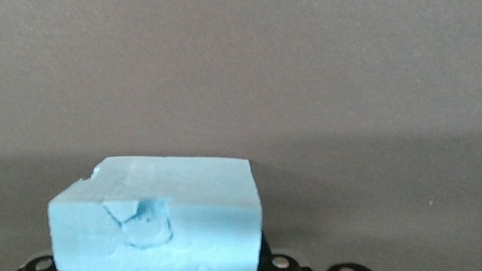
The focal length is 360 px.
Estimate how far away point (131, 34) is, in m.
0.16
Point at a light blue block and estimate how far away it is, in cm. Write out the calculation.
Pixel: (157, 233)
Edge pixels: (52, 241), (260, 241)
Apparent span = 260 − 52 = 208 px
Physical span ≈ 6.0 cm
Distance = focal length × physical span / apparent span = 360 × 6.0 / 208 = 10.4 cm
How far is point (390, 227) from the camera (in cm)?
15.4
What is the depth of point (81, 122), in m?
0.16
